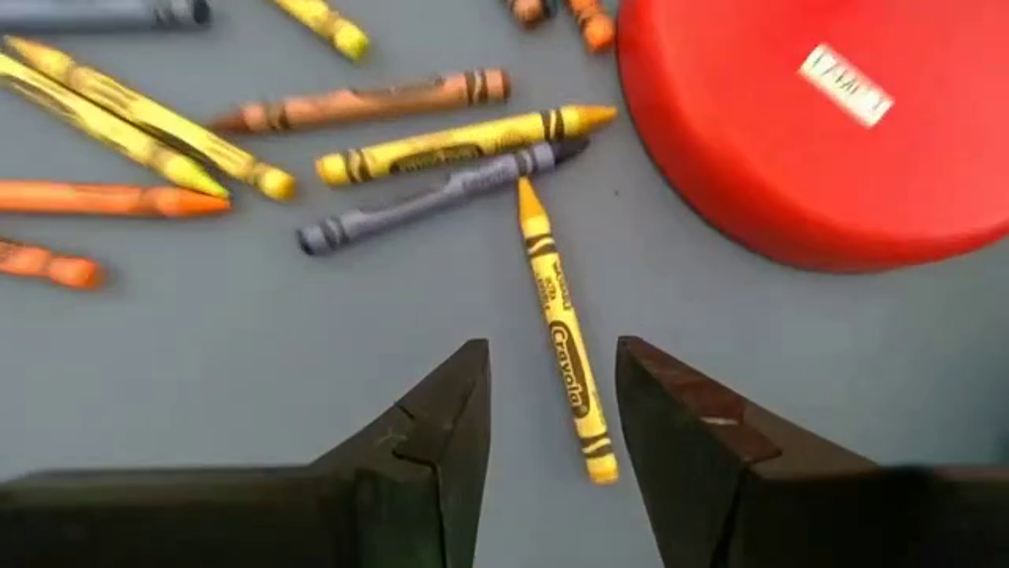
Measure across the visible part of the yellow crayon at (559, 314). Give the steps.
True span ≈ 9.2 cm
Edges: (522, 178), (607, 484)
Span in pixels = √((607 - 522)² + (484 - 178)²) = 318 px
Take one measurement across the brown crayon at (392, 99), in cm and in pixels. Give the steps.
True span ≈ 9.0 cm
Edges: (210, 126), (510, 82)
Span in pixels = √((510 - 210)² + (126 - 82)²) = 303 px
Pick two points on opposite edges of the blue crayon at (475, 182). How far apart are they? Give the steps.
True span ≈ 9.1 cm
Edges: (301, 246), (587, 142)
Span in pixels = √((587 - 301)² + (246 - 142)²) = 304 px
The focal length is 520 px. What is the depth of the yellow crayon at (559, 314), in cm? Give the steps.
Distance = focal length × true span / span in pixels = 520 × 9.2 / 318 = 15.0 cm
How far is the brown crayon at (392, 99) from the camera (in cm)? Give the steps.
Distance = focal length × true span / span in pixels = 520 × 9.0 / 303 = 15.4 cm
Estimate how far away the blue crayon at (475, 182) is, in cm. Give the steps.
Distance = focal length × true span / span in pixels = 520 × 9.1 / 304 = 15.6 cm
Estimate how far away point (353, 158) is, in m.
0.15
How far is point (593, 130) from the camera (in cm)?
16.2
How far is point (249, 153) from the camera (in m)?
0.15
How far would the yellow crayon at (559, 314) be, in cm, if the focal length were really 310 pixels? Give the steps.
Distance = focal length × true span / span in pixels = 310 × 9.2 / 318 = 9.0 cm
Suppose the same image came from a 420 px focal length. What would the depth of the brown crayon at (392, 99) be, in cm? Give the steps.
Distance = focal length × true span / span in pixels = 420 × 9.0 / 303 = 12.5 cm
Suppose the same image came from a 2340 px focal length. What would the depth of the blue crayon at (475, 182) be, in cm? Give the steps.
Distance = focal length × true span / span in pixels = 2340 × 9.1 / 304 = 70.0 cm
